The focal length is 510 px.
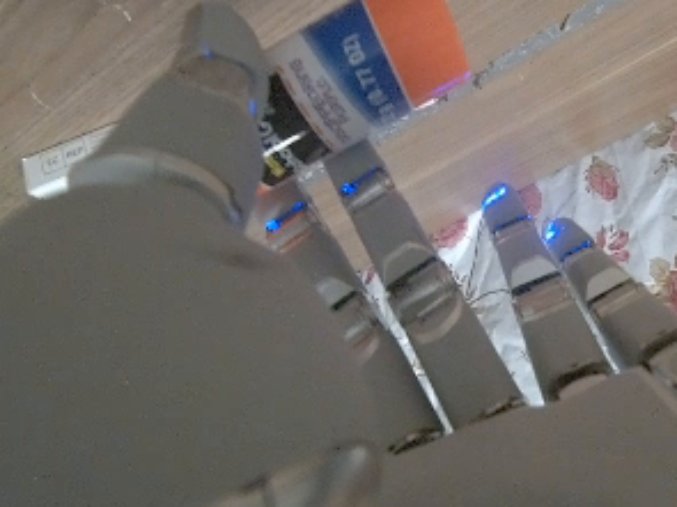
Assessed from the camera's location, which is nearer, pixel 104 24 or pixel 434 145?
pixel 104 24

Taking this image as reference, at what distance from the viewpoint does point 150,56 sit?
0.779 ft

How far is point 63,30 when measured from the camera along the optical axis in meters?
0.218

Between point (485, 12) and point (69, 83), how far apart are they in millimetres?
180

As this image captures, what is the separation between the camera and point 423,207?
1.653ft

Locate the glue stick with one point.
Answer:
(363, 60)

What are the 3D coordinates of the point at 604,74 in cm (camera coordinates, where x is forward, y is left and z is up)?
(34.4, -19.2, 12.1)

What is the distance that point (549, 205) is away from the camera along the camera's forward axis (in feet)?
1.711

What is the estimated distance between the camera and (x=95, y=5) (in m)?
0.210

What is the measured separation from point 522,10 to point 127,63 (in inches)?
7.07

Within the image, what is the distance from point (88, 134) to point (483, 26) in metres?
0.191

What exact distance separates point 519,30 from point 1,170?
257 mm

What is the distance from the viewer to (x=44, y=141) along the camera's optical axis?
10.79 inches

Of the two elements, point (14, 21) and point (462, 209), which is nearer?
point (14, 21)

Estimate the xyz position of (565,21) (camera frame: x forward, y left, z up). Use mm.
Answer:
(274, -128, 121)

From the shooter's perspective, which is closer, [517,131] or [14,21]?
[14,21]

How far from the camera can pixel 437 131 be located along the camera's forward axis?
36.0 cm

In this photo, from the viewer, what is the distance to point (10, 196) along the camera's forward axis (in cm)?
30.9
